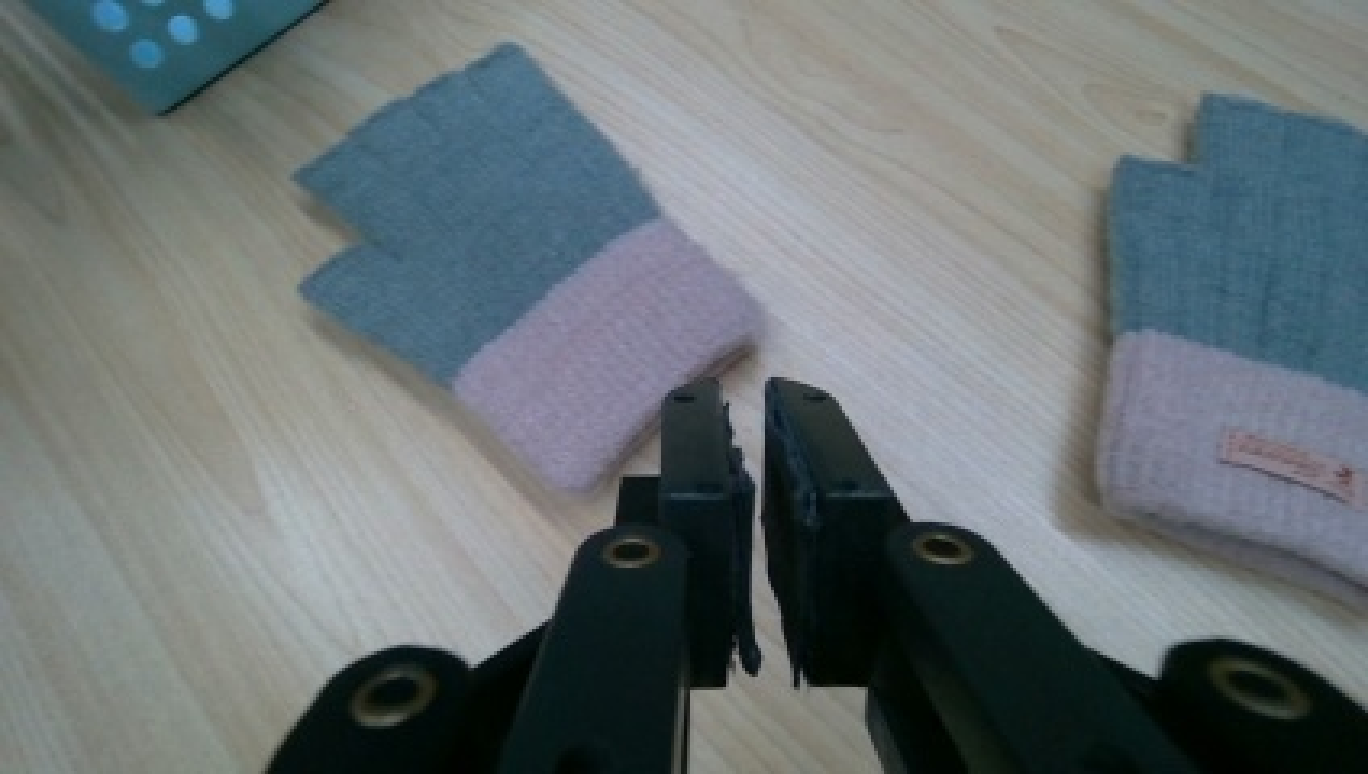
Q: Is the pink-and-grey cloth near column 524, row 278 down or up from the small sewn label, going by the image?
A: Up.
Q: Left or right: which way does the small sewn label travel to reach the pink-and-grey cloth near column 524, row 278 in this shot?
A: Left.
Q: Is the pink-and-grey cloth near column 524, row 278 too wide for fingers limited to a 7 centimetres opening? Yes or no?
A: Yes.
